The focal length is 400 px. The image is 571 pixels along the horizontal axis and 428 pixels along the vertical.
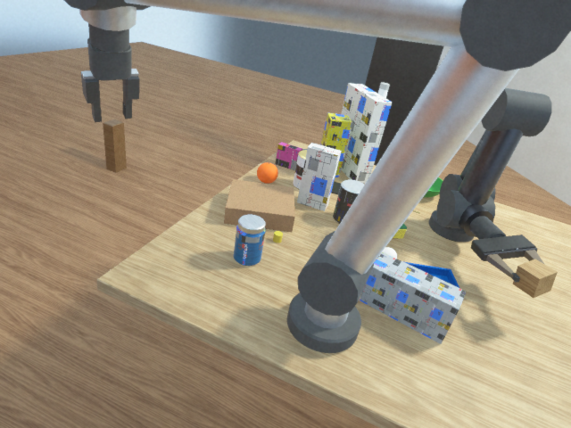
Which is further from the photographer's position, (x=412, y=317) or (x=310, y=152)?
(x=310, y=152)

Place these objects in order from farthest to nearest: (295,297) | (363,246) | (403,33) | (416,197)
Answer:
(295,297) > (363,246) > (416,197) > (403,33)

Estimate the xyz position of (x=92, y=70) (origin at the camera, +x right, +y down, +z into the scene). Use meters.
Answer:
(-0.322, -0.239, 0.668)

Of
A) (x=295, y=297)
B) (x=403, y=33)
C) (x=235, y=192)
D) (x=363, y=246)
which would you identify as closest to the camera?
(x=403, y=33)

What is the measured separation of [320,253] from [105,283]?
1.412 feet

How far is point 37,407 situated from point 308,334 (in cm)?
111.8

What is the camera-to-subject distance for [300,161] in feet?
3.94

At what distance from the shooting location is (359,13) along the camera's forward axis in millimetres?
465

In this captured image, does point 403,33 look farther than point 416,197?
No

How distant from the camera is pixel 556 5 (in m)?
0.39

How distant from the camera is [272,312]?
2.565 ft

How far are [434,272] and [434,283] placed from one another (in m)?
0.19

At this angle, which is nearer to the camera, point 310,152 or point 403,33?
point 403,33

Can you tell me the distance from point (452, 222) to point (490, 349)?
0.34 metres

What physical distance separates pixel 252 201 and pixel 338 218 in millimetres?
243

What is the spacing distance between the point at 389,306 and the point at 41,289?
1.57m

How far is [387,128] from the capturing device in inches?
91.52

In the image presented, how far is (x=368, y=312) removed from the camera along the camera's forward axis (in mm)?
823

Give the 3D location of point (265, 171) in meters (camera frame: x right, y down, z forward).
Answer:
(-0.060, -0.128, 1.206)

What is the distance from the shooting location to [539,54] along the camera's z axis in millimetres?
411

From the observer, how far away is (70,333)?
61.45 inches

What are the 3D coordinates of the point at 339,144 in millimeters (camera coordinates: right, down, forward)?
(175, -224, 1300)

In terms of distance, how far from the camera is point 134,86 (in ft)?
2.38
